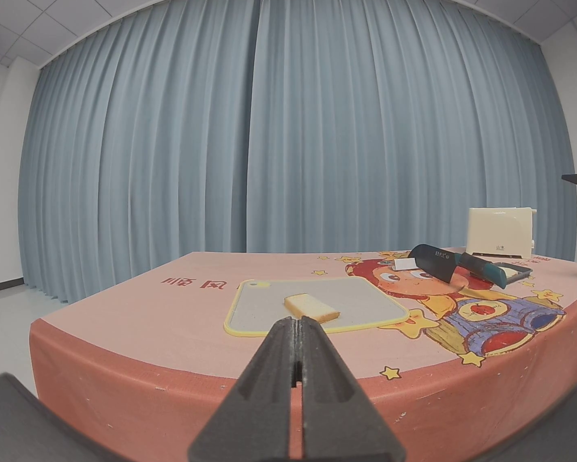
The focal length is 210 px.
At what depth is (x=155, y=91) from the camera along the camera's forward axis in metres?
1.184

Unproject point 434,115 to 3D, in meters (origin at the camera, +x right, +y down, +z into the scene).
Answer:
(0.967, -0.746, 1.107)

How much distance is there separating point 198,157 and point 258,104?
493 mm

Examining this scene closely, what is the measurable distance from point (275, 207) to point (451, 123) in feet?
4.344

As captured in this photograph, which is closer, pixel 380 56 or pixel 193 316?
pixel 193 316

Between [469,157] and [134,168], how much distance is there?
232.4cm

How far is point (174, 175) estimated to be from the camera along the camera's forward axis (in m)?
1.228

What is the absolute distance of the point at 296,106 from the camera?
3.787 ft

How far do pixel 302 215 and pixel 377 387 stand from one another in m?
1.117

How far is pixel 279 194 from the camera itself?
120.0 centimetres

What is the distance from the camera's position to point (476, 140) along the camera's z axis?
1.100m

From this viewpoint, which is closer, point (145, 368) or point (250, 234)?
point (145, 368)

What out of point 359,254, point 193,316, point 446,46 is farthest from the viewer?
point 446,46

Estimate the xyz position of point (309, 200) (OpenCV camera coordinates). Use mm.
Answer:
(124, -178, 1216)

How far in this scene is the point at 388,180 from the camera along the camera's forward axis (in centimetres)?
115.3

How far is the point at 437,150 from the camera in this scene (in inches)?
44.65

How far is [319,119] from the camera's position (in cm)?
113.8

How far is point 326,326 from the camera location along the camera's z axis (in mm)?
262

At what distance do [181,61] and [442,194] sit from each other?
80.46 inches

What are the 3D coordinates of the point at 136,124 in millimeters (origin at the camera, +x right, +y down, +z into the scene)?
(-1090, -739, 1200)

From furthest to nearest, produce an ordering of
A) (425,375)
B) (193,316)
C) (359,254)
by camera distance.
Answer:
(359,254) → (193,316) → (425,375)

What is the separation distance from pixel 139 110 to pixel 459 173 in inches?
89.19

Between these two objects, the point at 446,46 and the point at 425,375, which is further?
the point at 446,46
